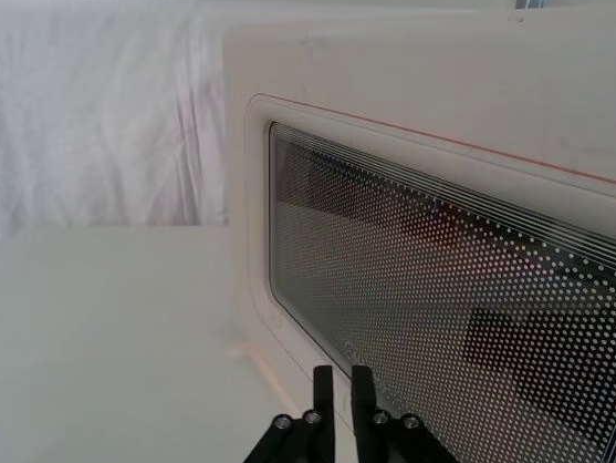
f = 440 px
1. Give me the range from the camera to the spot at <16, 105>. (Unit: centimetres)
About 62.0 centimetres.
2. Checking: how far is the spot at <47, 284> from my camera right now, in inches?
Somewhere near 18.9 inches.
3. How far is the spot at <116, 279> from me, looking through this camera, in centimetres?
49.4 centimetres or so.
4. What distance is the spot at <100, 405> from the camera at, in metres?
The spot at <100, 405> sits about 0.324 metres away.
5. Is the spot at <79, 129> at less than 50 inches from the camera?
yes
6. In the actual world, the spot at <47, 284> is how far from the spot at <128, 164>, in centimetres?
Close to 24.0 centimetres.
